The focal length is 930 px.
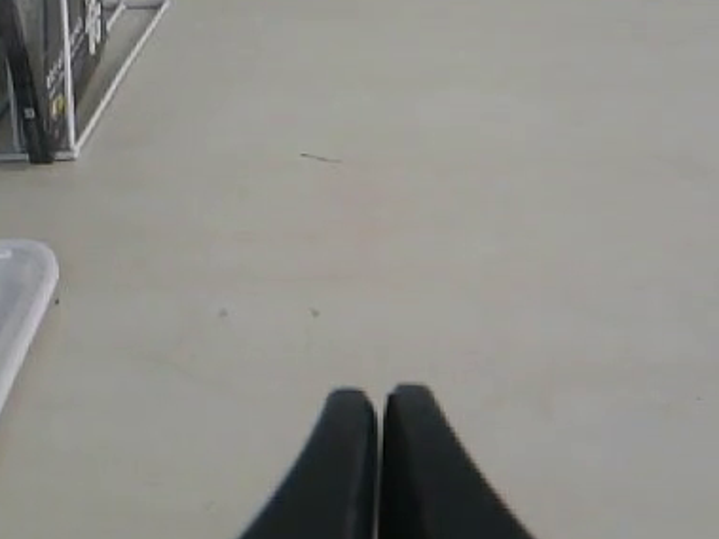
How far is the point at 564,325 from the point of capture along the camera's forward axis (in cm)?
37.1

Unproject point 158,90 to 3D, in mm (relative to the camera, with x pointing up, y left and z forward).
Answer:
(106, 119, 552)

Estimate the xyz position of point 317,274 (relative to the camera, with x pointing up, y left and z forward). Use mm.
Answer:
(-2, 18, 410)

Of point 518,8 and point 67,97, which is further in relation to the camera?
point 518,8

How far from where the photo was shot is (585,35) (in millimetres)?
556

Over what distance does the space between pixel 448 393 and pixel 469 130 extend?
0.184m

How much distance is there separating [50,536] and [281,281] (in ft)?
0.453

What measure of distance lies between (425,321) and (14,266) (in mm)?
187

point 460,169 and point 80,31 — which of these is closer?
point 460,169

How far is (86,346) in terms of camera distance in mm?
390

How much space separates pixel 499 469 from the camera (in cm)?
32.2

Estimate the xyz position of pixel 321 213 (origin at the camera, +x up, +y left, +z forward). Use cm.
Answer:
(2.7, 1.8, 44.4)

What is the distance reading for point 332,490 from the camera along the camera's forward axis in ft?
0.299

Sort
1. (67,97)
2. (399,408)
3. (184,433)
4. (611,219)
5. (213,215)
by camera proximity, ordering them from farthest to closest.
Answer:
(67,97)
(213,215)
(611,219)
(184,433)
(399,408)

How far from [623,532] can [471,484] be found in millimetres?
227

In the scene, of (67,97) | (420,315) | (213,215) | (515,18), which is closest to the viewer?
(420,315)

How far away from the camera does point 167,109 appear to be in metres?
0.533

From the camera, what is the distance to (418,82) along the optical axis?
0.531 metres

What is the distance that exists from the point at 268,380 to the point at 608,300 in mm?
140

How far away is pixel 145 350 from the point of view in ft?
1.261

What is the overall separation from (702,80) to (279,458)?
32.2cm

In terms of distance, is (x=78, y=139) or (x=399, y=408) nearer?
(x=399, y=408)

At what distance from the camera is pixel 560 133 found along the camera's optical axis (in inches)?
18.74
